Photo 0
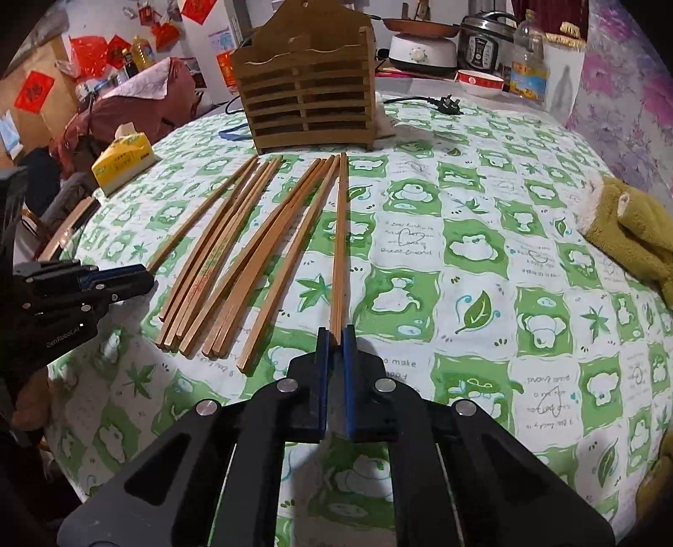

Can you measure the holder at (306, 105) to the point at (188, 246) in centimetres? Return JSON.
{"value_cm": 18.3}
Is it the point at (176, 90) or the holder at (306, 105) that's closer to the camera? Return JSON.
{"value": "holder at (306, 105)"}
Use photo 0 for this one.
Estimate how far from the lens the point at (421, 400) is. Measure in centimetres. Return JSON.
{"value_cm": 7.1}
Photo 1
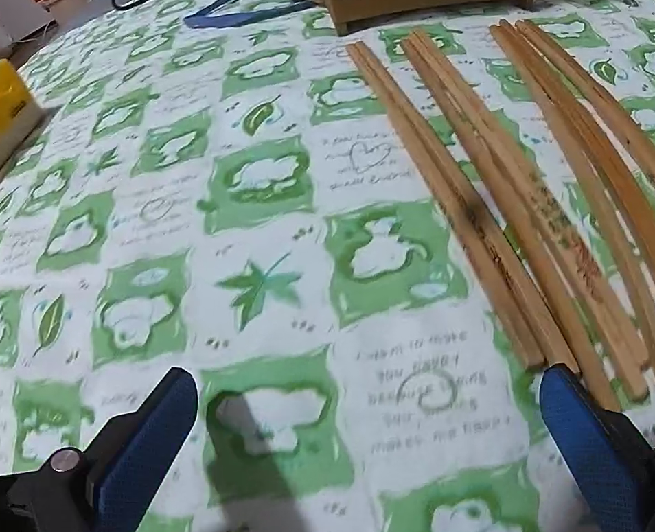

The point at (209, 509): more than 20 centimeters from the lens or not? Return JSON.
{"value": false}
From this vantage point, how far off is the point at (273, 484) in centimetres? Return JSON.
{"value_cm": 10.7}
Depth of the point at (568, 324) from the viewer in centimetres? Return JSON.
{"value_cm": 11.3}
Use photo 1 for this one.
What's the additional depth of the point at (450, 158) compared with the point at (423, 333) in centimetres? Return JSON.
{"value_cm": 3.4}
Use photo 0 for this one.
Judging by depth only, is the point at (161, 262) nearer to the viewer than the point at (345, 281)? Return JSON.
{"value": false}
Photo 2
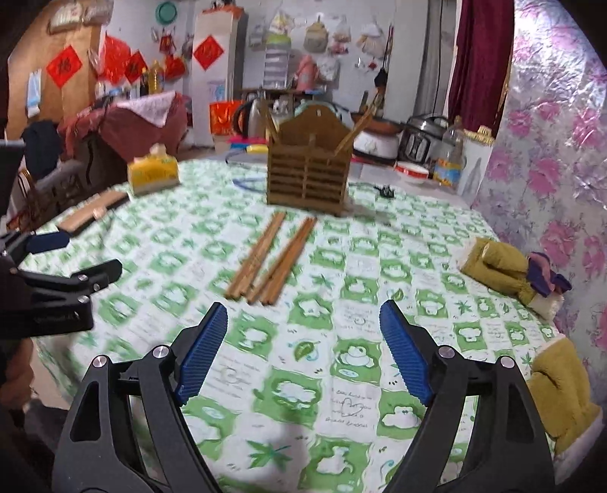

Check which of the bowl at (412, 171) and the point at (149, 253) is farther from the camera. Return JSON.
{"value": "bowl at (412, 171)"}
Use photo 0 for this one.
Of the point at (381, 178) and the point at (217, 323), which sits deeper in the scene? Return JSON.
{"value": "point at (381, 178)"}
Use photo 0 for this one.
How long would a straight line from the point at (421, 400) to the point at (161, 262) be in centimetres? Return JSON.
{"value_cm": 20.7}
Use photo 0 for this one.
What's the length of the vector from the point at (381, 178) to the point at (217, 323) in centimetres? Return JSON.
{"value_cm": 17.1}
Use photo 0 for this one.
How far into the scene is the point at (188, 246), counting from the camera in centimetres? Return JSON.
{"value_cm": 18.7}
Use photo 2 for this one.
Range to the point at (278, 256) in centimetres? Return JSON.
{"value_cm": 29.4}
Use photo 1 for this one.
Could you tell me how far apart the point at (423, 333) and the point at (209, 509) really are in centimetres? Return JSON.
{"value_cm": 8.4}
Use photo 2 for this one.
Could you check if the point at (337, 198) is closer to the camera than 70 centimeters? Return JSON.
{"value": true}
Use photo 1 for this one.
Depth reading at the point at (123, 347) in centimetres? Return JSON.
{"value_cm": 14.1}
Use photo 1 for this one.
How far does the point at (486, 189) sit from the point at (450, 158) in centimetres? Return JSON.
{"value_cm": 2.0}
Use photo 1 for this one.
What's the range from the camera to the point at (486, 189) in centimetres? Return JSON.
{"value_cm": 14.8}
